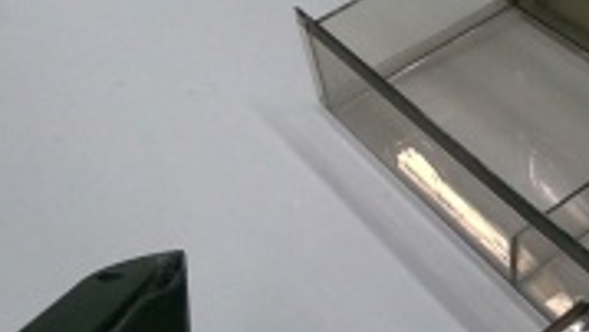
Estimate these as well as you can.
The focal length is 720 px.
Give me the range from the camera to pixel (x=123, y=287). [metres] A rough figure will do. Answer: 0.08
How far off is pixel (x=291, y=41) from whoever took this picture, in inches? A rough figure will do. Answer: 9
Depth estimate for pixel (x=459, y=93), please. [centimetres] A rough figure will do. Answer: 19
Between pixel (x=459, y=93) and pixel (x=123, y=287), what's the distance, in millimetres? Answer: 127
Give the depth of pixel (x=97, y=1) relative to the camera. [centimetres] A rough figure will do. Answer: 25
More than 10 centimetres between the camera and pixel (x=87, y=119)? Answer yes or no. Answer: Yes
